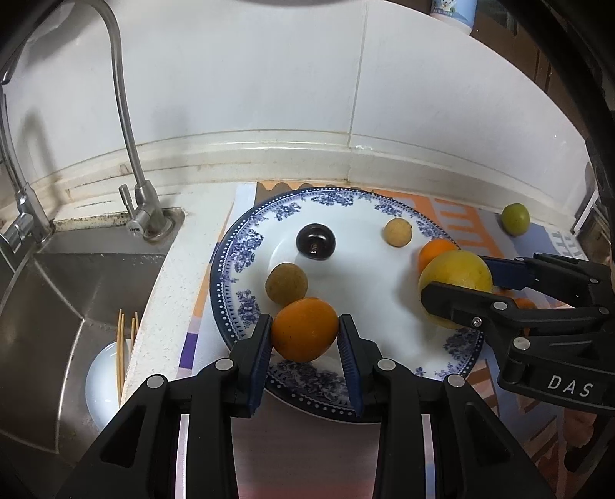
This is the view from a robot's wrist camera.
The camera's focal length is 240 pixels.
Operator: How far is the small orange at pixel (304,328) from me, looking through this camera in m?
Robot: Estimated at 0.104 metres.
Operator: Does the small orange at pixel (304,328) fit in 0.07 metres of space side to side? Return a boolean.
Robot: true
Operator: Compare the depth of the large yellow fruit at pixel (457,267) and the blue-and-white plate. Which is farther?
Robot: The blue-and-white plate, by depth.
